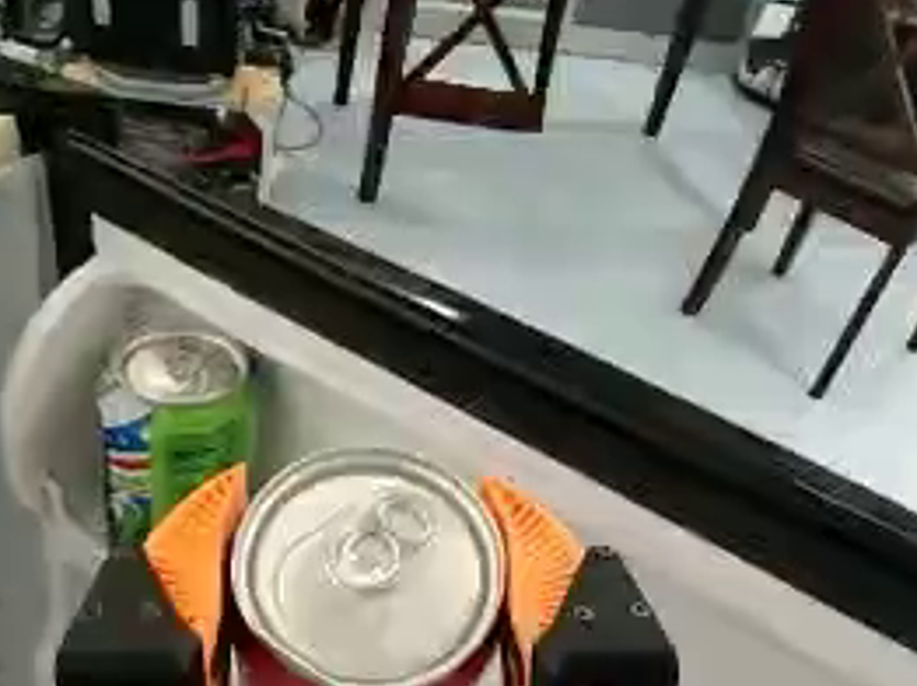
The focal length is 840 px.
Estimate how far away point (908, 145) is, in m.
1.599
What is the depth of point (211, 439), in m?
0.332
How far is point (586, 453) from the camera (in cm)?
30.1
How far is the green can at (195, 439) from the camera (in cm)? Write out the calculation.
Physical size ≈ 5.9 cm
Edge pixels: (103, 439), (250, 439)
Size in the image = 250 - 103 = 147 px
Distance from the camera = focal length · physical size / size in the image = 840 · 5.9 / 147 = 33.7 cm
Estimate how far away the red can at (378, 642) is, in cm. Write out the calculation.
Physical size ≈ 4.4 cm
Edge pixels: (250, 642), (488, 642)
Size in the image = 488 - 250 = 238 px
Distance from the camera = focal length · physical size / size in the image = 840 · 4.4 / 238 = 15.5 cm
